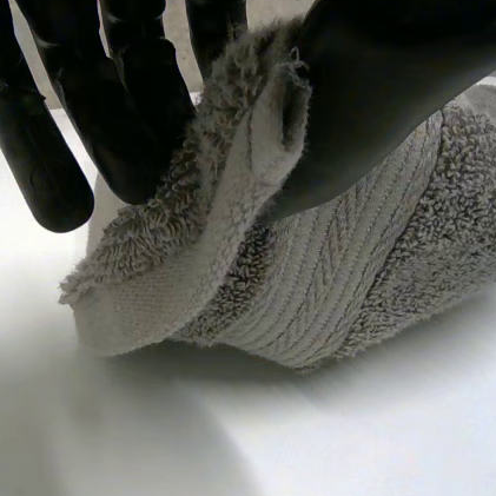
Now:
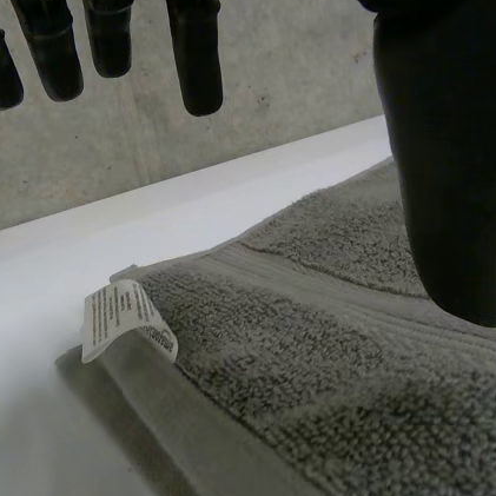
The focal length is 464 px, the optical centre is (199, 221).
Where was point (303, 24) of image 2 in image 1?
out of view
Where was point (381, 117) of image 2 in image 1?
hidden
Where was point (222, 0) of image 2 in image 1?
out of view
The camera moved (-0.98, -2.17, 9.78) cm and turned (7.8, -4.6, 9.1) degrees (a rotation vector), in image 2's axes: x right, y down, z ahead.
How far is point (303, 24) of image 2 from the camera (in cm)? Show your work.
Match in image 1: out of view, so can't triangulate
Estimated depth ≈ 71.8 cm
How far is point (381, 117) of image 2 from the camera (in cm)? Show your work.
Match in image 1: hidden, so can't triangulate
Estimated depth ≈ 80.5 cm
